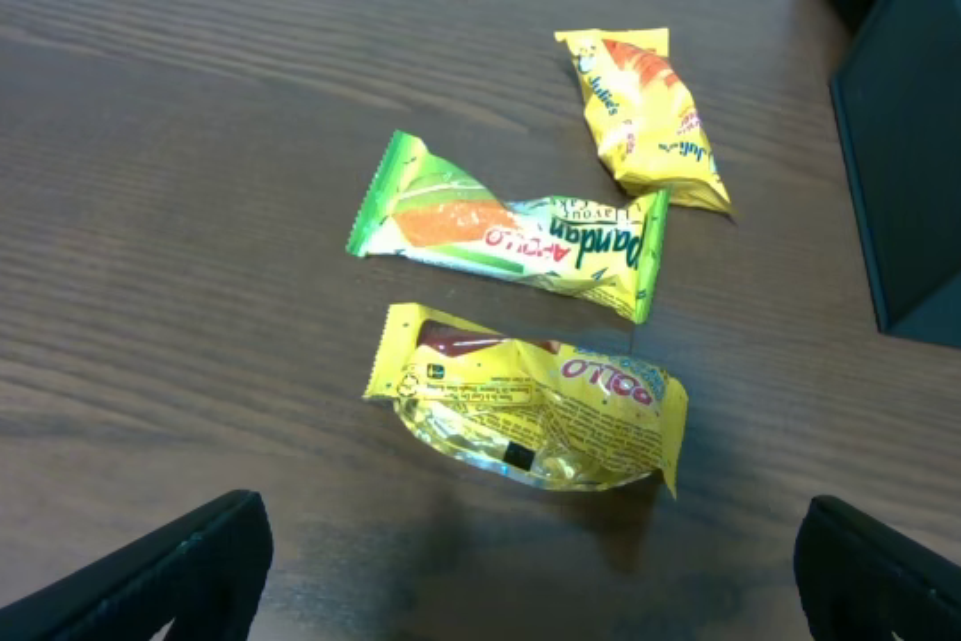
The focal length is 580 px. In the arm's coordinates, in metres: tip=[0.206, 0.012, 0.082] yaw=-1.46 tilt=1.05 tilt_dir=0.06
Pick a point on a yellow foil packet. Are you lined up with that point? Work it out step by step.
Yellow foil packet: at (557, 415)
Spot straight below the gripper: (493, 606)
Gap right in the image ≈ 0.017 m
Gap up in the image ≈ 0.052 m
Image right, in the arm's axes = (cos(yaw), sin(yaw)) = (cos(-1.46), sin(-1.46)) = (0.111, -0.994)
Image up, in the arm's axes = (-sin(yaw), cos(yaw)) = (0.994, 0.111)
Move = gap right × image right + gap up × image up = 0.017 × (0.111, -0.994) + 0.052 × (0.994, 0.111) = (0.054, -0.011) m
Target = tip + move = (0.206, 0.012) + (0.054, -0.011) = (0.260, 0.001) m
Distance to move = √(0.054² + (-0.011)²) = 0.055 m
Lined up (within 0.02 m)? 0.055 ≥ 0.02, so no
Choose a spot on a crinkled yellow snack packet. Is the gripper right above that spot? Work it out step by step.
Crinkled yellow snack packet: at (654, 148)
Spot straight below the gripper: (493, 606)
Gap right in the image ≈ 0.061 m
Gap up in the image ≈ 0.180 m
Image right, in the arm's axes = (cos(yaw), sin(yaw)) = (cos(-1.46), sin(-1.46)) = (0.111, -0.994)
Image up, in the arm's axes = (-sin(yaw), cos(yaw)) = (0.994, 0.111)
Move = gap right × image right + gap up × image up = 0.061 × (0.111, -0.994) + 0.180 × (0.994, 0.111) = (0.186, -0.041) m
Target = tip + move = (0.206, 0.012) + (0.186, -0.041) = (0.392, -0.029) m
Distance to move = √(0.186² + (-0.041)²) = 0.190 m
Lined up (within 0.02 m)? 0.190 ≥ 0.02, so no
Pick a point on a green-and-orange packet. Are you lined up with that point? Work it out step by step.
Green-and-orange packet: at (570, 246)
Spot straight below the gripper: (493, 606)
Gap right in the image ≈ 0.023 m
Gap up in the image ≈ 0.123 m
Image right, in the arm's axes = (cos(yaw), sin(yaw)) = (cos(-1.46), sin(-1.46)) = (0.111, -0.994)
Image up, in the arm's axes = (-sin(yaw), cos(yaw)) = (0.994, 0.111)
Move = gap right × image right + gap up × image up = 0.023 × (0.111, -0.994) + 0.123 × (0.994, 0.111) = (0.125, -0.009) m
Target = tip + move = (0.206, 0.012) + (0.125, -0.009) = (0.331, 0.003) m
Distance to move = √(0.125² + (-0.009)²) = 0.125 m
Lined up (within 0.02 m)? 0.125 ≥ 0.02, so no
